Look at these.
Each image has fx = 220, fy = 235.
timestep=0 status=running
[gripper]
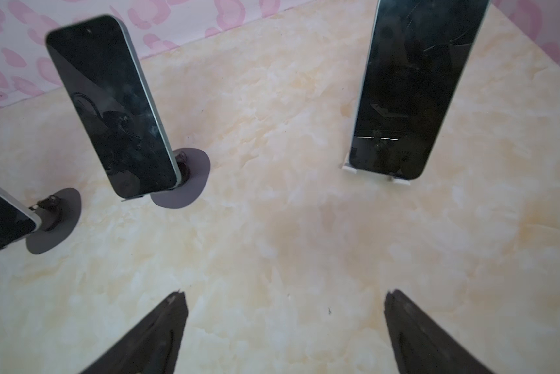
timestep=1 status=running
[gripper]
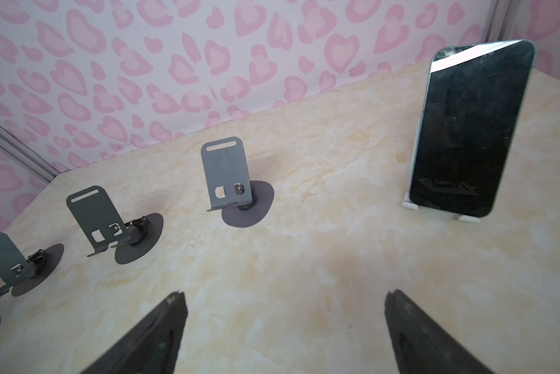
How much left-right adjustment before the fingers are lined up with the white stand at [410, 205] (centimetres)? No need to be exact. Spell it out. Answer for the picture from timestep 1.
fourteen centimetres right
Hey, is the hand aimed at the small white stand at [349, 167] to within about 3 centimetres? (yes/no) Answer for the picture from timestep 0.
no
